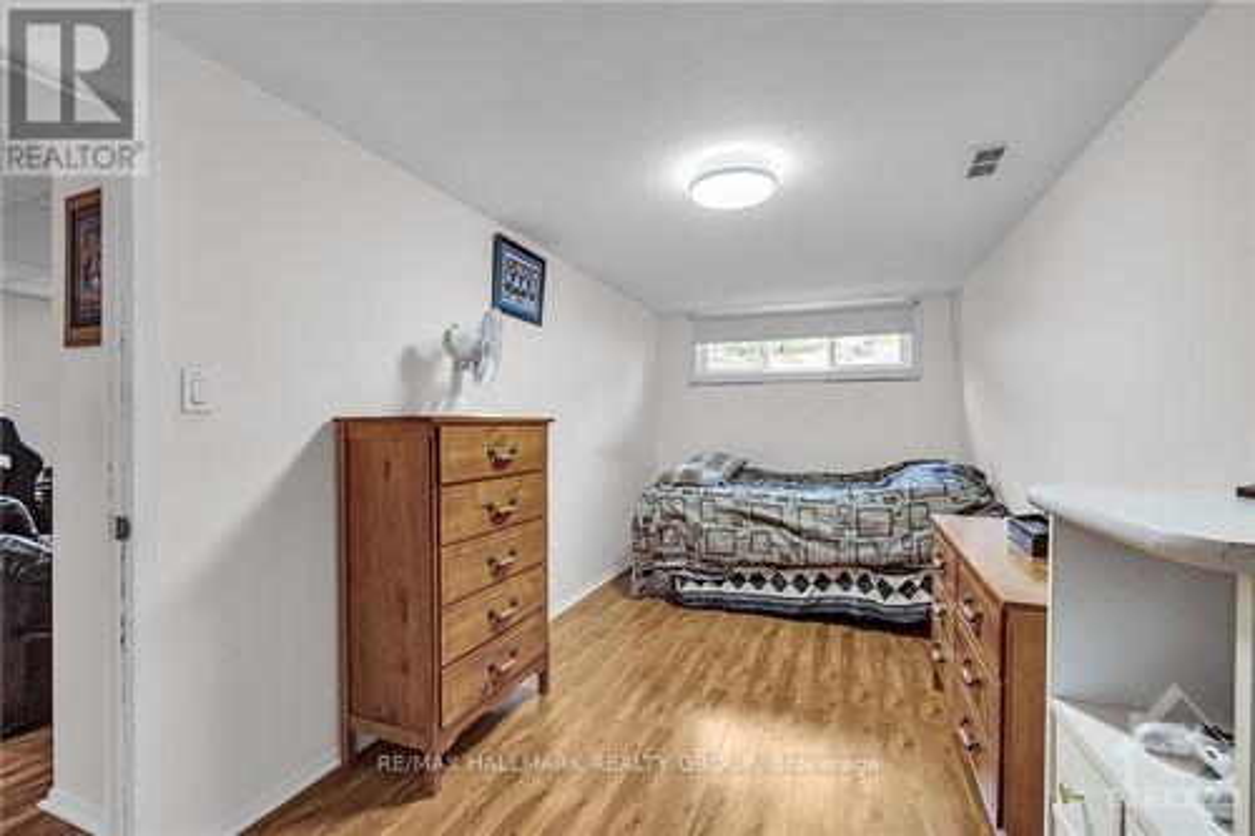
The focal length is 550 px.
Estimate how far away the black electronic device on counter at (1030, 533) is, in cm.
181.5
